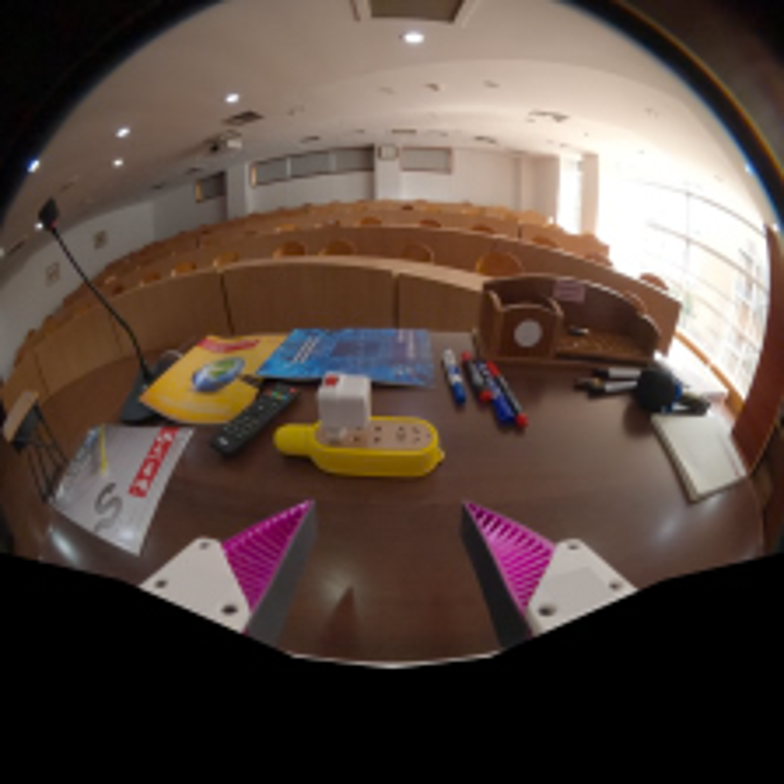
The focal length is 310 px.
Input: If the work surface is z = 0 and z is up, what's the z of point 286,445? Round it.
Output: 2 centimetres
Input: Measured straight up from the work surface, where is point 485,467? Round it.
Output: 0 centimetres
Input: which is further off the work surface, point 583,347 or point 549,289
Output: Point 549,289
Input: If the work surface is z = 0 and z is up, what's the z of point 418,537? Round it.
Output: 0 centimetres
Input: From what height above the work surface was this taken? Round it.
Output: 26 centimetres
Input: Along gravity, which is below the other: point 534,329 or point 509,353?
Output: Point 509,353
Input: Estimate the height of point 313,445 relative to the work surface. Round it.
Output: 3 centimetres
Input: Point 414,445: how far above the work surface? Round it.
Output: 3 centimetres
